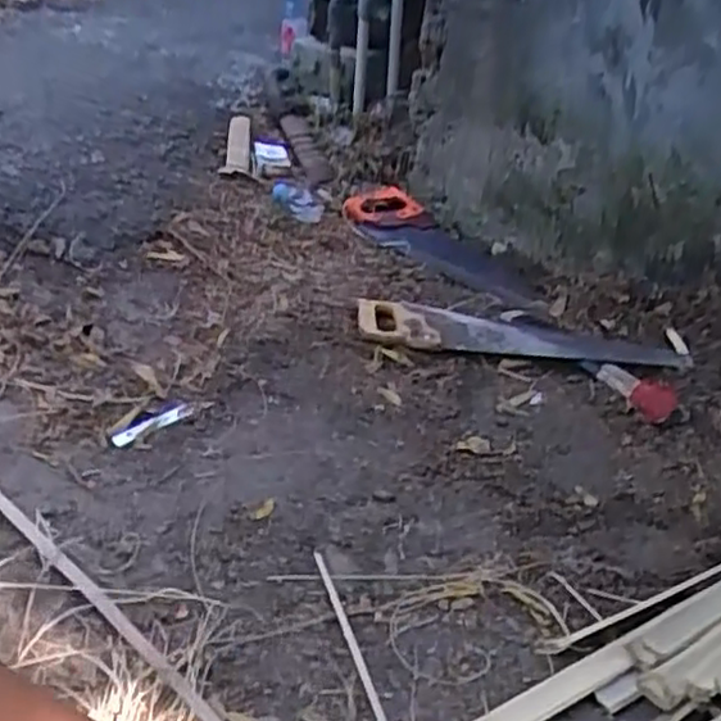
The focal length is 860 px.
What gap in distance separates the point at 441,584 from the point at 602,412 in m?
0.423

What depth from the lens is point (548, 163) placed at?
1561mm

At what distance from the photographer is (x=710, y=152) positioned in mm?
1391

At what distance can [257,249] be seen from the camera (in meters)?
1.570

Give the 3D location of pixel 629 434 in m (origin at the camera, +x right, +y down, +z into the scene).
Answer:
(0.379, 0.104, 1.204)

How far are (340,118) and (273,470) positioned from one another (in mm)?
1117

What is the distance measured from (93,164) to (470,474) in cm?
107.7

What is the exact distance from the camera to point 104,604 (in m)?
0.863

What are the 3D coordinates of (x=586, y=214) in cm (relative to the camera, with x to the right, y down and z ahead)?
(41.2, -26.5, 156.0)

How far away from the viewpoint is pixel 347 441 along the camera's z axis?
115.9 cm

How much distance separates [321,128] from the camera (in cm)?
194.6

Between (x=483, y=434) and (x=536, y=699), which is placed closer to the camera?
(x=536, y=699)

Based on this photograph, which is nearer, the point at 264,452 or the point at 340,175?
the point at 264,452

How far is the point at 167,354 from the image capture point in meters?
1.301

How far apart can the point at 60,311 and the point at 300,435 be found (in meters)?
0.492

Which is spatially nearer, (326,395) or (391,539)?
(391,539)

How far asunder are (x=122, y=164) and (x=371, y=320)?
66.6 cm

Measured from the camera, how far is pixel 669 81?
1392 mm

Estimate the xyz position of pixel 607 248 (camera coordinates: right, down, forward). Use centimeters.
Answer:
(43.0, -19.5, 149.2)

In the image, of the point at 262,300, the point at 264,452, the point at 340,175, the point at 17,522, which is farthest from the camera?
the point at 340,175

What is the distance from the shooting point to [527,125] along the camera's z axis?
151.5 cm

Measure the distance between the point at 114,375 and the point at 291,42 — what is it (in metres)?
1.361

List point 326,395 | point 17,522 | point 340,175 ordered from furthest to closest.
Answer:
point 340,175 → point 326,395 → point 17,522
